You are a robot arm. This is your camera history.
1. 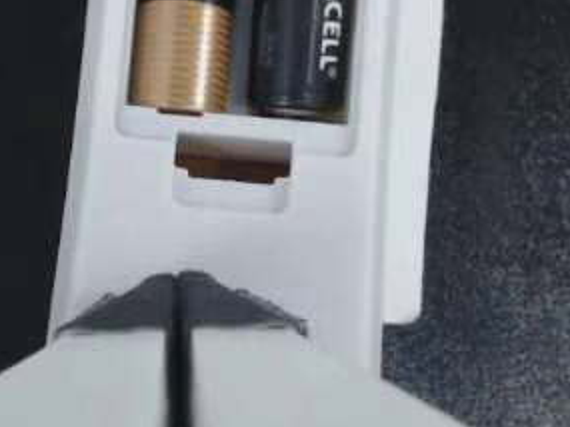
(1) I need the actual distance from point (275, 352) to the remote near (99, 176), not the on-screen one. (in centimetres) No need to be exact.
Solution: 8 cm.
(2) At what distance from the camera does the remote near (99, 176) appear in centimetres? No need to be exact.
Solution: 17 cm.
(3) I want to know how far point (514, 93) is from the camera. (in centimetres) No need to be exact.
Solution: 21 cm.
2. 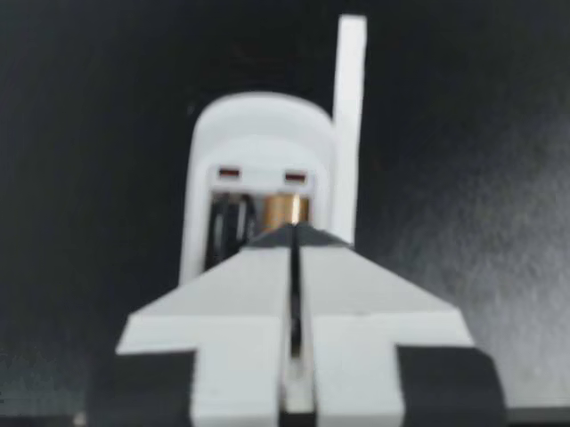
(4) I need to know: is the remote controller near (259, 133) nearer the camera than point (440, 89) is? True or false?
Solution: True.
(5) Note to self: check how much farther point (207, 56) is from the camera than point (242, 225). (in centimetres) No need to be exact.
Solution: 3 cm.
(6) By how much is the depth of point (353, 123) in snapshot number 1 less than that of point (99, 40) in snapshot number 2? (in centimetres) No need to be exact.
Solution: 3 cm.
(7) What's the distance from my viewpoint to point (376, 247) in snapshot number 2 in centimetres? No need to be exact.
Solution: 20 cm.
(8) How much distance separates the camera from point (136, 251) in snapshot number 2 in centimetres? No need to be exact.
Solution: 20 cm.
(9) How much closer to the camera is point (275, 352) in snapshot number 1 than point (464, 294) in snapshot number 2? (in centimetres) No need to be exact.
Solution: 10 cm.
